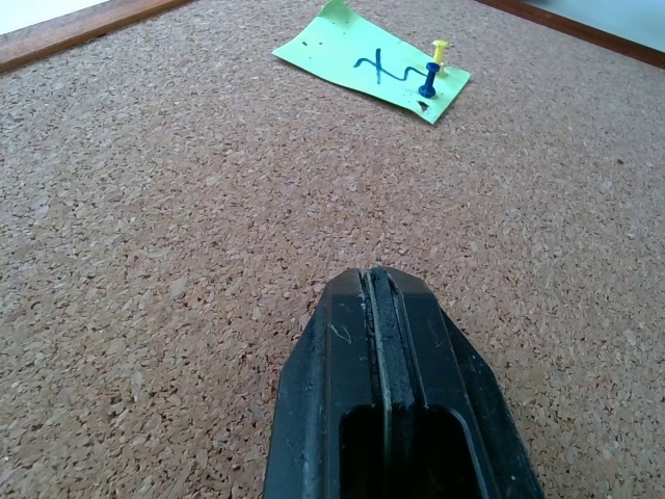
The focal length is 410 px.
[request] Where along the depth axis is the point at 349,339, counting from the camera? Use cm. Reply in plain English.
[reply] The camera is separated from the point at 349,339 by 6.9cm.
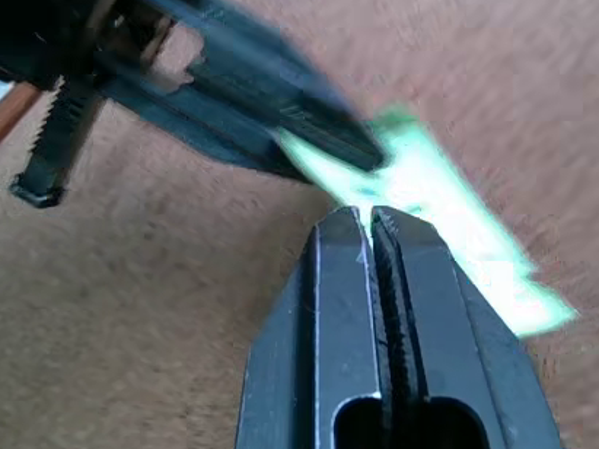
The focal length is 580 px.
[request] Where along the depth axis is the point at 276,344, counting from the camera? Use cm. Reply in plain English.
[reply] The camera is separated from the point at 276,344 by 6.9cm.
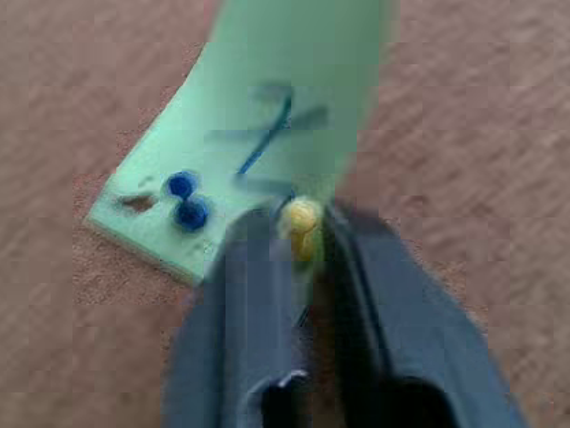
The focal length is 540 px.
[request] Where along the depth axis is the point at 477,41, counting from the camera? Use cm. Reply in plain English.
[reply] The camera is separated from the point at 477,41 by 13.2cm.
